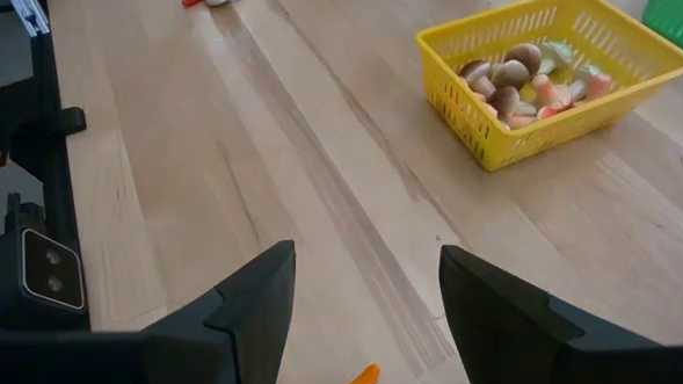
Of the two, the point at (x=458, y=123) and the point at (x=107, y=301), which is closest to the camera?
the point at (x=107, y=301)

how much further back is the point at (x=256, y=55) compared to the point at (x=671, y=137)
2.7 inches

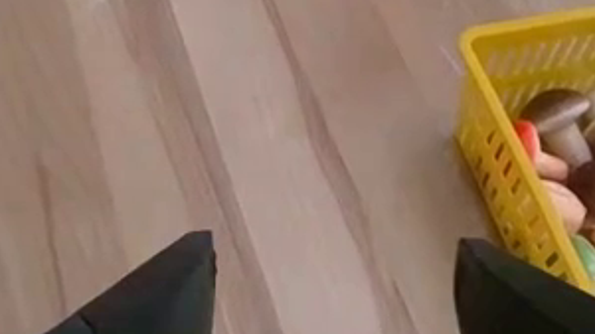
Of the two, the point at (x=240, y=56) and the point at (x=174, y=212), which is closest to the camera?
the point at (x=174, y=212)

